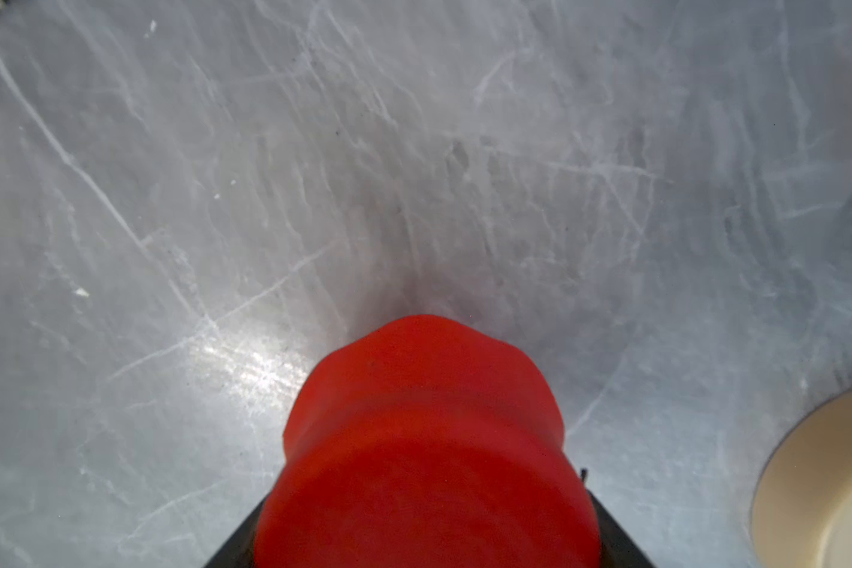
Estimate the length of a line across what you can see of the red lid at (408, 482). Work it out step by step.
Actual size ≈ 4.9 cm
Edges: (277, 482), (582, 482)
Size in pixels = 582 − 277 = 305 px
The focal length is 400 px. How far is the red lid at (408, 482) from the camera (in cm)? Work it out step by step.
Distance = focal length × actual size / size in pixels = 400 × 4.9 / 305 = 6.4 cm
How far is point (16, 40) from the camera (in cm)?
10.1
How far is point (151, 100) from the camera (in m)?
0.11
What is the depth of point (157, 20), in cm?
10.2
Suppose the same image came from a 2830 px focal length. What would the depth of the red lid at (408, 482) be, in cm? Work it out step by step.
Distance = focal length × actual size / size in pixels = 2830 × 4.9 / 305 = 45.5 cm
